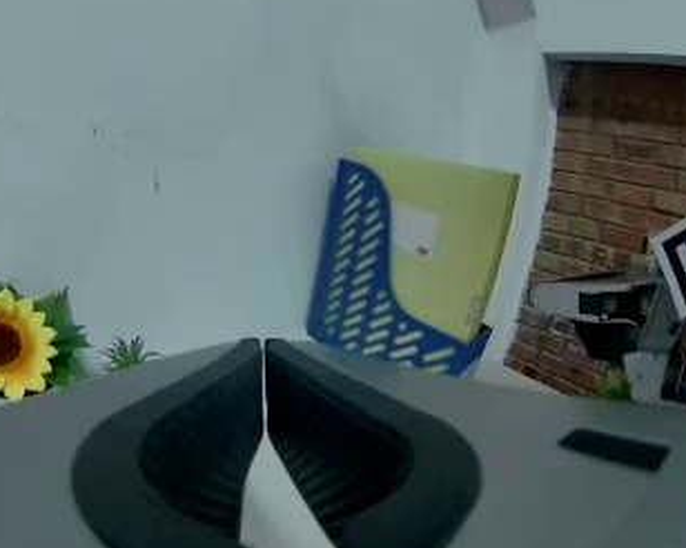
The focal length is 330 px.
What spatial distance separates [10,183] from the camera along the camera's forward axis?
22.0 centimetres

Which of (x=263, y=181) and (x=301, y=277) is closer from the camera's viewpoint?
(x=263, y=181)

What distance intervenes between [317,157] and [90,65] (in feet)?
1.117

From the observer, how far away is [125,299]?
36.1 cm

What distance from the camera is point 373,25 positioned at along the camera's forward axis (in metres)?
0.478

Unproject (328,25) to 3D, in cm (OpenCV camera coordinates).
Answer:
(-0.4, -36.5, 41.5)

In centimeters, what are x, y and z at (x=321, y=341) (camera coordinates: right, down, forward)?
(-3.3, 11.4, 58.1)

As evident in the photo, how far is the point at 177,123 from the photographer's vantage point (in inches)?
12.67

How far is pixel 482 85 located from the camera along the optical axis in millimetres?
807

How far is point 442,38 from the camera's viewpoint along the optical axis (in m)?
0.630

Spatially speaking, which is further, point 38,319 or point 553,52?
point 553,52

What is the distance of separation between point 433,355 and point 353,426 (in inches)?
16.05

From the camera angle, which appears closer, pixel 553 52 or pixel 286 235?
pixel 286 235

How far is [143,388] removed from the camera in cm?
7.5

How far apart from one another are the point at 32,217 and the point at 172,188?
16.3cm

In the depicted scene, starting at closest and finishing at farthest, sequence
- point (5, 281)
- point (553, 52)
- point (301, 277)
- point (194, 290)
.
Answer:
point (5, 281) → point (194, 290) → point (301, 277) → point (553, 52)

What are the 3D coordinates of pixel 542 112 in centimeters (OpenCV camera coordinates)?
(55.9, -39.4, 81.4)

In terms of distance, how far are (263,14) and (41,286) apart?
17.22 inches

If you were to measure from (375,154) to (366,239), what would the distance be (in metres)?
0.124

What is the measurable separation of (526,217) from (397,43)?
61.1 centimetres

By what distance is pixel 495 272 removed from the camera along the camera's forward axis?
0.411 m

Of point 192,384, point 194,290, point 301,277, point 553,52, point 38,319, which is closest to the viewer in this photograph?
point 192,384

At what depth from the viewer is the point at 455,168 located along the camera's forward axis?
404 mm
